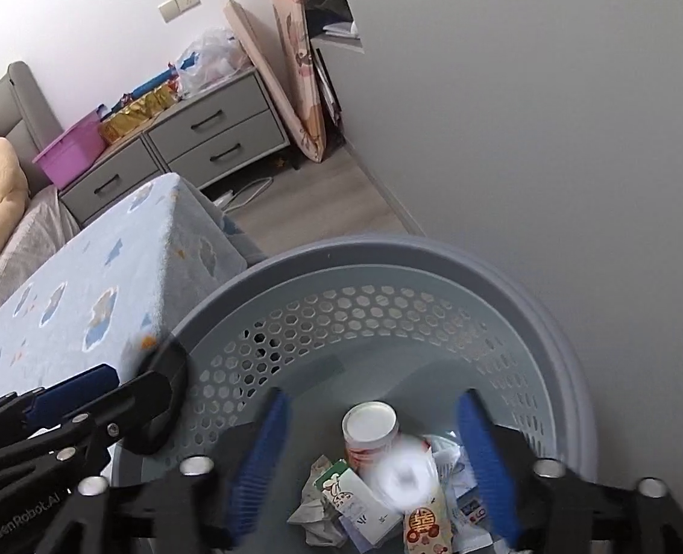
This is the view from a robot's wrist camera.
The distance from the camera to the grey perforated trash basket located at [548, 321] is 0.146 m.
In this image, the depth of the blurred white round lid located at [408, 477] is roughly 0.285 m.
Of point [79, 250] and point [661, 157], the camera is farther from point [79, 250].
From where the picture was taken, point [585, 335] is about 0.310 m away.
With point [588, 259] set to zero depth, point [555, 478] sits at -0.202 m.
